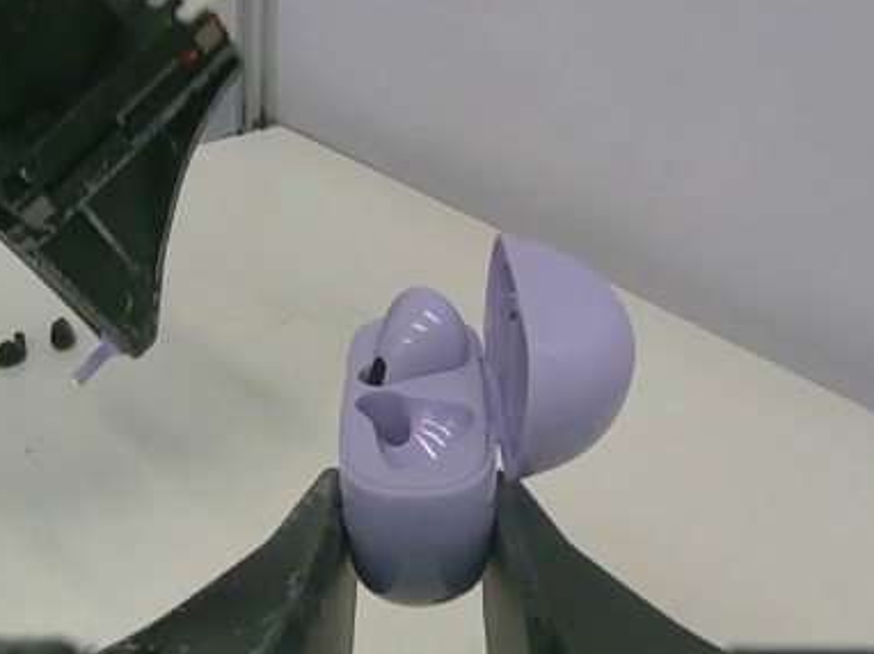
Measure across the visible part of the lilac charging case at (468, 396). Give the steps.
Actual size ≈ 4.7 cm
Edge pixels: (348, 538), (583, 263)
Size in pixels = √((583 − 348)² + (538 − 263)²) = 362 px
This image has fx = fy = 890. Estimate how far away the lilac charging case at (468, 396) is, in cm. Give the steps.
Depth = focal length × actual size / size in pixels = 890 × 4.7 / 362 = 11.6 cm
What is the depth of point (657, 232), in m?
0.689
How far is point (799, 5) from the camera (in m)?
0.565
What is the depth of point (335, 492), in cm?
13.3
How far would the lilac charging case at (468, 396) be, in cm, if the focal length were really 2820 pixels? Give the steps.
Depth = focal length × actual size / size in pixels = 2820 × 4.7 / 362 = 36.6 cm
